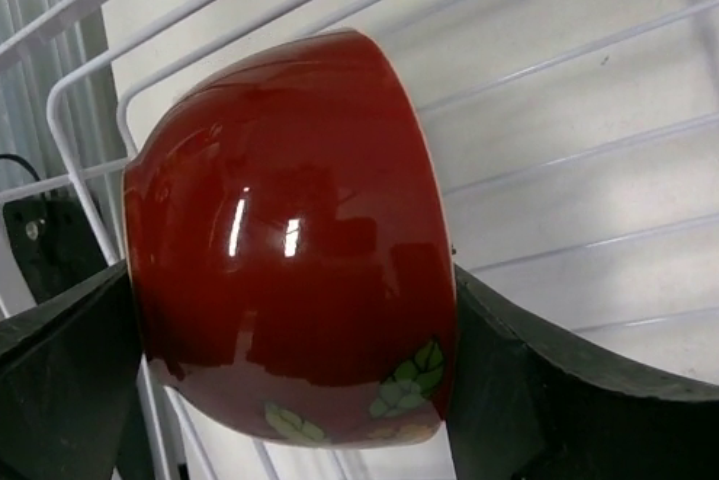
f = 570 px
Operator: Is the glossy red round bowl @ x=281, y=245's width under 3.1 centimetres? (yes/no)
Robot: No.
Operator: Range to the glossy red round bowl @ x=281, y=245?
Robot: About 10.5 centimetres.
